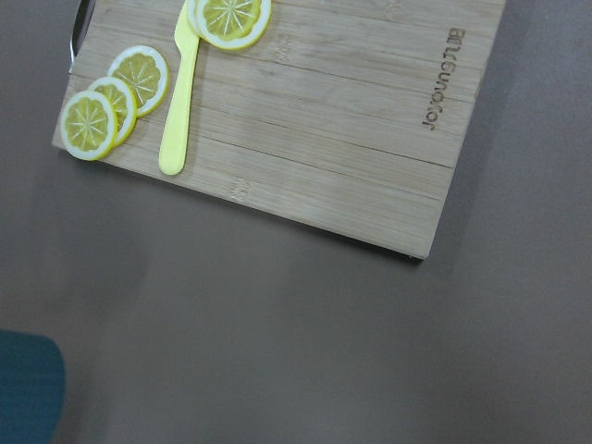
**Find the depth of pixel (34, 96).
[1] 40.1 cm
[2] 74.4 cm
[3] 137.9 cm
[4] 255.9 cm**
1

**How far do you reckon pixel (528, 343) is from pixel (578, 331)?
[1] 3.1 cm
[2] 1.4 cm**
1

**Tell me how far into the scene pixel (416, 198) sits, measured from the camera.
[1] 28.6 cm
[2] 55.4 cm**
1

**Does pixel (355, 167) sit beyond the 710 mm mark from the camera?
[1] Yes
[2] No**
2

